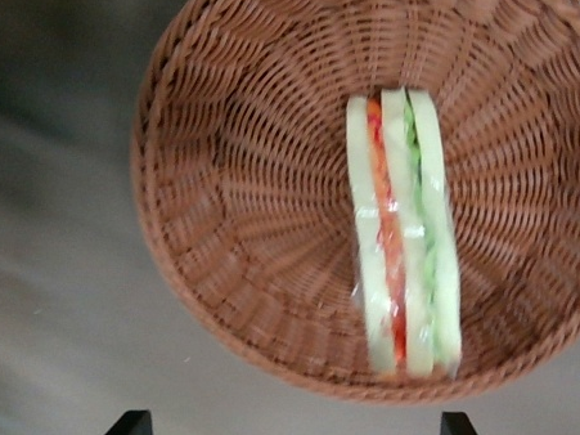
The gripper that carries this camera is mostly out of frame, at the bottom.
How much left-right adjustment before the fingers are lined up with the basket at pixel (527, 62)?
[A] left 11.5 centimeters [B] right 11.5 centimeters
B

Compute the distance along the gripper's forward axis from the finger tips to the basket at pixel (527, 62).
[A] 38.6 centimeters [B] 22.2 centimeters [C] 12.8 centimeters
C

